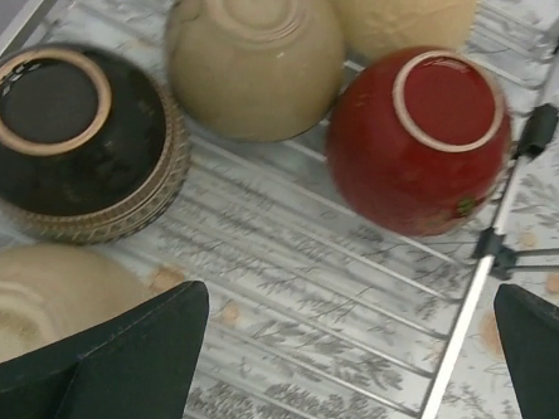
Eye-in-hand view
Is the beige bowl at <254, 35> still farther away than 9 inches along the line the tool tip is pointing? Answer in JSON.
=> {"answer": false}
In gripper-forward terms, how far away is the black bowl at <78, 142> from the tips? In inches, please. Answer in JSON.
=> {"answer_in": 3.7}
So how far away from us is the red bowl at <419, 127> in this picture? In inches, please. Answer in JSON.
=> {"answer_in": 9.9}
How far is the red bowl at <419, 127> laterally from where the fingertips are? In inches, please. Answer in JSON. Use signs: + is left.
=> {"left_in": -1.3}
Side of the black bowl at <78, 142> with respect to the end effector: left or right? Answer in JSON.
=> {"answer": "left"}
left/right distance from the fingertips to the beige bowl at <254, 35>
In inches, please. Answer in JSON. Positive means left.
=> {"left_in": 2.0}
